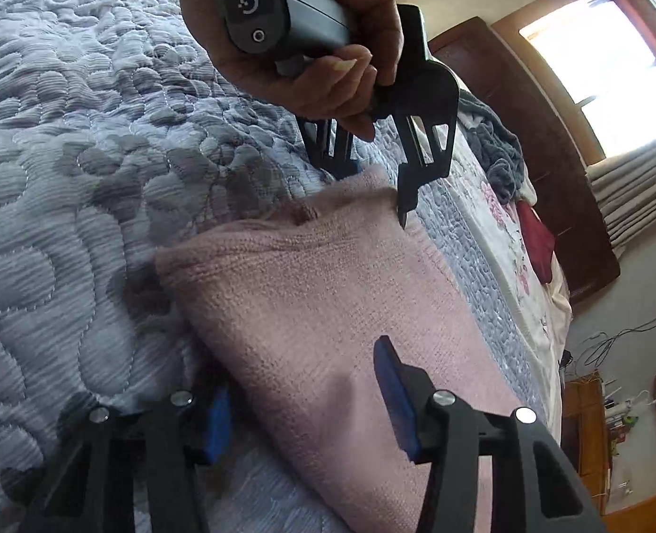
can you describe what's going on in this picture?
a hand-held gripper is being used on a folded knitted cloth lying on a bed, with another gripper's jaws in the foreground. the view is tilted, and behind the bed there's a bright window with a curtain beside it. some wooden furniture with small items and loose cables is off to the right.

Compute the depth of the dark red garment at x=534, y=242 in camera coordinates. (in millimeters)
994 mm

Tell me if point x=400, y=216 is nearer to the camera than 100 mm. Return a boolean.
false

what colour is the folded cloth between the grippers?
it's a dusty pink.

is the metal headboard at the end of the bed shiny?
the headboard isn't metal, it looks like dark brown wood.

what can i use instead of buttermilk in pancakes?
milk with a little lemon juice

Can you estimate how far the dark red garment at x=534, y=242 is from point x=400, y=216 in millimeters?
1113 mm

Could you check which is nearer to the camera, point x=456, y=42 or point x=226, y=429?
point x=226, y=429

